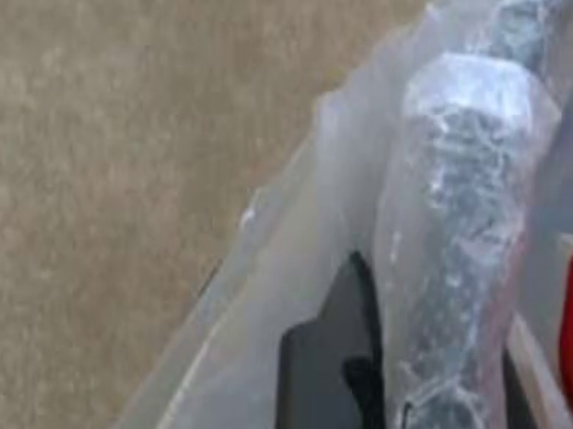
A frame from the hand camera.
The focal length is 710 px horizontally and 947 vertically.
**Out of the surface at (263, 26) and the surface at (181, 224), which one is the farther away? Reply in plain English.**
In terms of distance to the camera, between the surface at (263, 26) and the surface at (181, 224) the larger belongs to the surface at (263, 26).

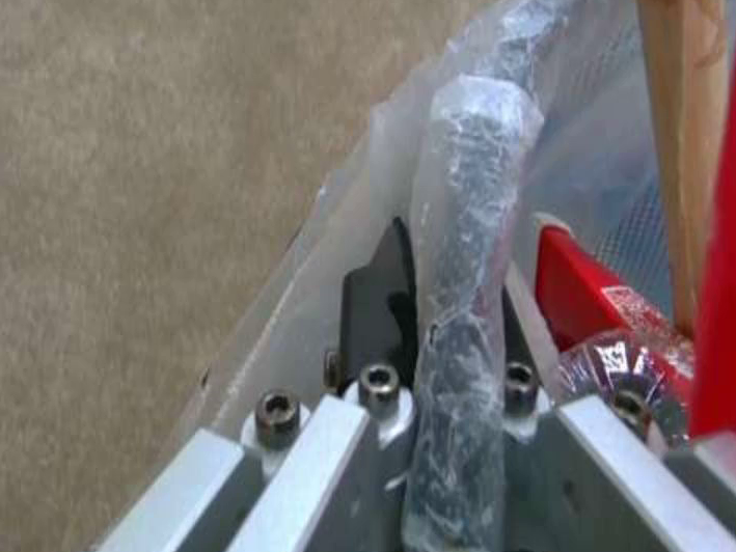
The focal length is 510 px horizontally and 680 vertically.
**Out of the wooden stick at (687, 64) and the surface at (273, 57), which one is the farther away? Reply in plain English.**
In terms of distance to the camera, between the wooden stick at (687, 64) and the surface at (273, 57) the larger belongs to the surface at (273, 57).

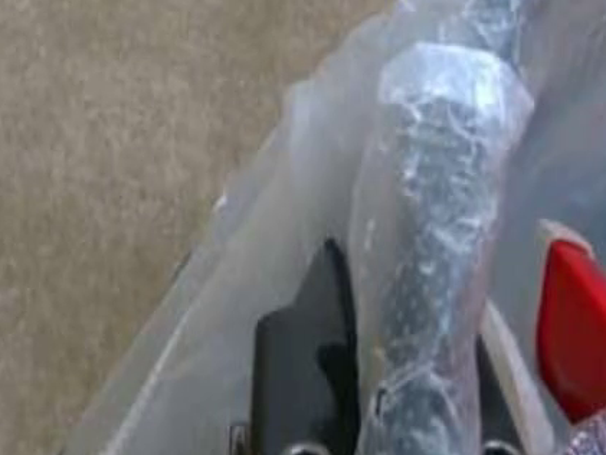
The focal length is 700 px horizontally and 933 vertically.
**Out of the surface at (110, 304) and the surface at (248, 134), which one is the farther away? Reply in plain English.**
In terms of distance to the camera, between the surface at (110, 304) and the surface at (248, 134) the larger belongs to the surface at (248, 134).

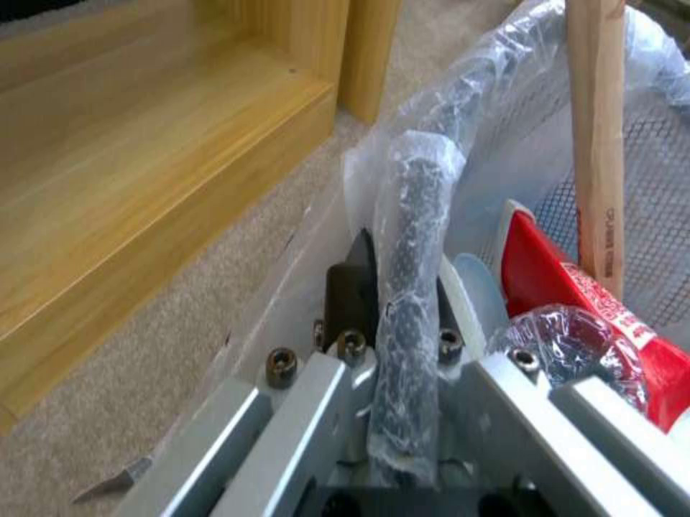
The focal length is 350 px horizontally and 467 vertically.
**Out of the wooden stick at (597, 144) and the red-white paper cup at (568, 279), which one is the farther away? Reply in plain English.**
In terms of distance to the camera, between the wooden stick at (597, 144) and the red-white paper cup at (568, 279) the larger belongs to the red-white paper cup.

